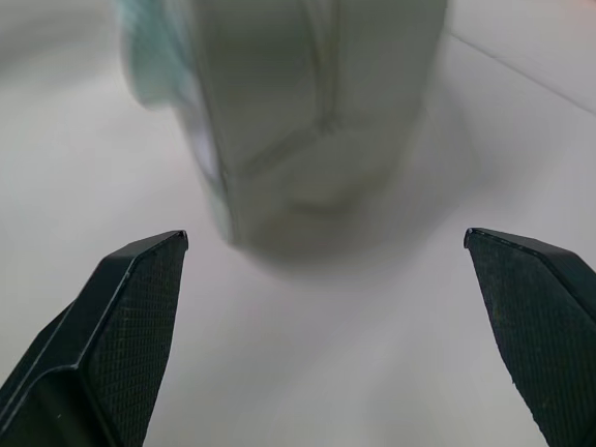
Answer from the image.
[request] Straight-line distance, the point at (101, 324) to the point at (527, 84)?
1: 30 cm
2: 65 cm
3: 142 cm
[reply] 1
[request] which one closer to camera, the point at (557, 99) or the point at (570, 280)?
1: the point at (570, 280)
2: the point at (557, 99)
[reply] 1
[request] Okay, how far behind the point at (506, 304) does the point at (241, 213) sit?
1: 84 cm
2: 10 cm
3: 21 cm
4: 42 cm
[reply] 2
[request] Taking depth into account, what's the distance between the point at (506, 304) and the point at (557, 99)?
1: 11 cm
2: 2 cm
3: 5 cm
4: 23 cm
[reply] 4
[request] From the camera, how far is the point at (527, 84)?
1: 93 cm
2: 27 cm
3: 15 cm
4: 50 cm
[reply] 2
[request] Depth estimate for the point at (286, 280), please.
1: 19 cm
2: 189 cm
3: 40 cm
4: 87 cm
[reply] 1
